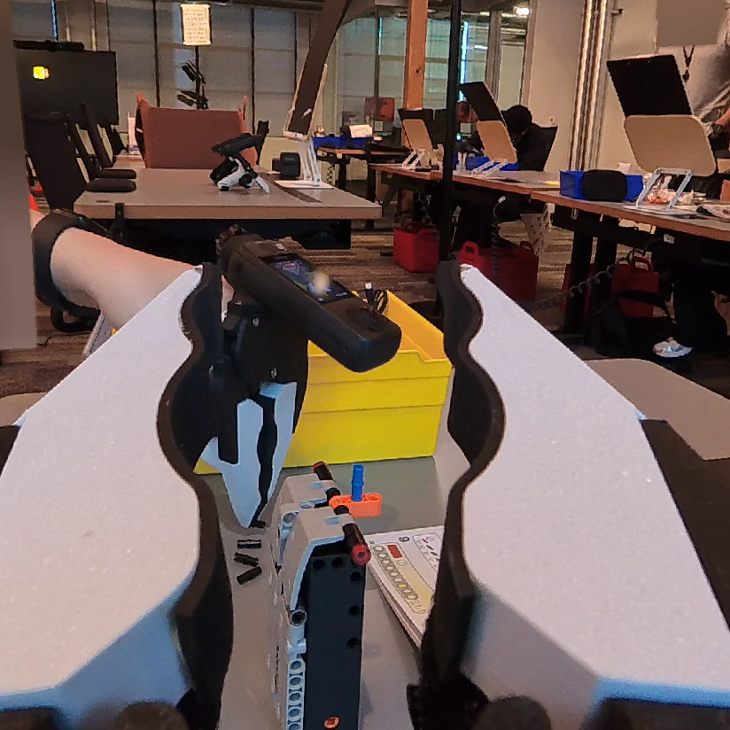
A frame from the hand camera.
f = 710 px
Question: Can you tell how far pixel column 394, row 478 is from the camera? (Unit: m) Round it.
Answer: Roughly 0.58 m from the viewpoint.

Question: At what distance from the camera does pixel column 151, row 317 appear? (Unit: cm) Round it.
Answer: Estimated at 11 cm.

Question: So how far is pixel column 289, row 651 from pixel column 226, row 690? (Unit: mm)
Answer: I'd say 80 mm.

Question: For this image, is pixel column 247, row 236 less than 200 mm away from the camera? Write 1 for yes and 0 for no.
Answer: 0

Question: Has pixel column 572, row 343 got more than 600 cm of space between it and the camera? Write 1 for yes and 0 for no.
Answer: 0

